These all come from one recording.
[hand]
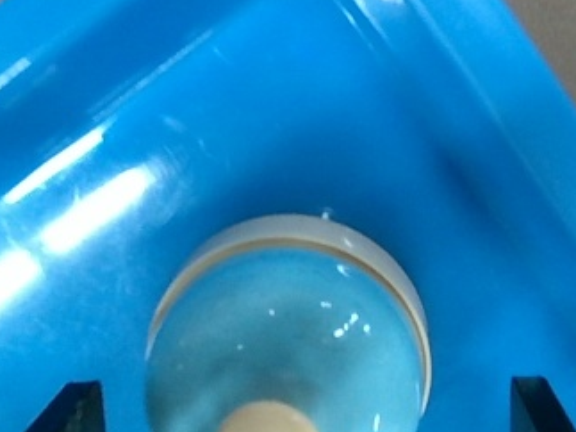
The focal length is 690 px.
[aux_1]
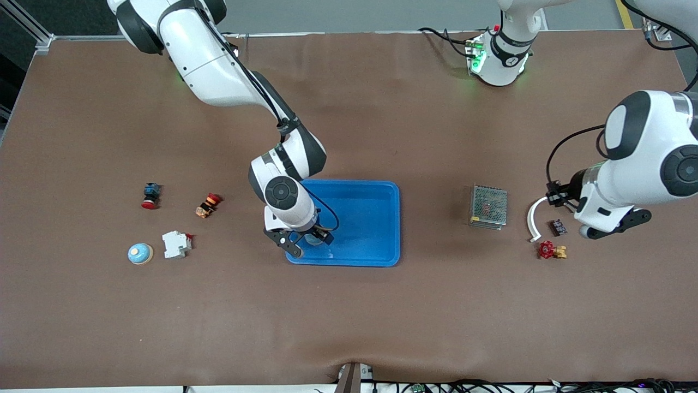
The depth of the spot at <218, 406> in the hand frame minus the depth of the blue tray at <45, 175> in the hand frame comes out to -30 mm.
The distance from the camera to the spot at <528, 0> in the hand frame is 144 mm.
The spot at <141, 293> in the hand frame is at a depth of 173 mm.
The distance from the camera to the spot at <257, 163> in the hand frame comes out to 160 mm.
